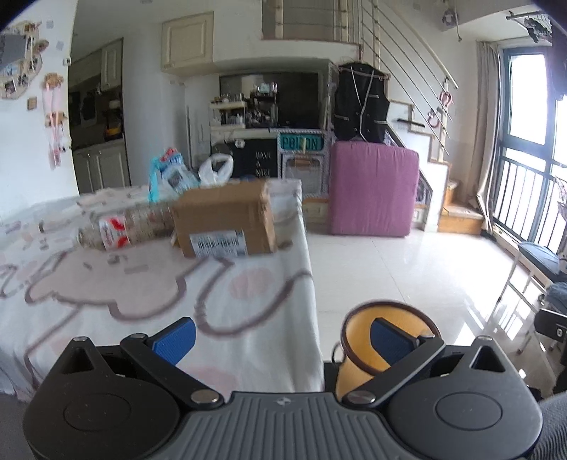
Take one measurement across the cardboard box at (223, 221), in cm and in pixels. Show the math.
Actual size ≈ 9.8 cm
Endpoints: (219, 186), (227, 256)
Apparent size = √((227 - 219)² + (256 - 186)²) = 70 px
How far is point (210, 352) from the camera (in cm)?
21.7
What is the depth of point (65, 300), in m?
0.266
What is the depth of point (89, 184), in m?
2.274
